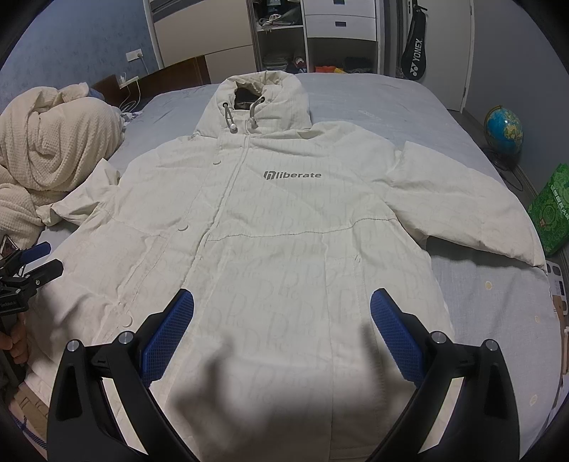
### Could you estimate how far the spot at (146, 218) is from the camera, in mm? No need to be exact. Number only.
299

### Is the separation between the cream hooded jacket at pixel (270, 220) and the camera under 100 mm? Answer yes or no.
no

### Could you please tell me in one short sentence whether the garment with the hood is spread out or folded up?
It is spread out flat.

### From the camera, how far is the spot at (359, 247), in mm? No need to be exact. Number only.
210

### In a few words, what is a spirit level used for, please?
Checking surfaces are level or plumb

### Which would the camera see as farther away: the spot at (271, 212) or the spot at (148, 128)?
spot at (148, 128)

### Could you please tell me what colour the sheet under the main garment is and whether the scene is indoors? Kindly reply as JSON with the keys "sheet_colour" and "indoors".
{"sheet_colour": "grey", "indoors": true}

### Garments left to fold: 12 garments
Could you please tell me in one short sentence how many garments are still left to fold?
There are 12 garments left to fold.

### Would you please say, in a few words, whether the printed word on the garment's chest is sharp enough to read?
Yes, clearly legible

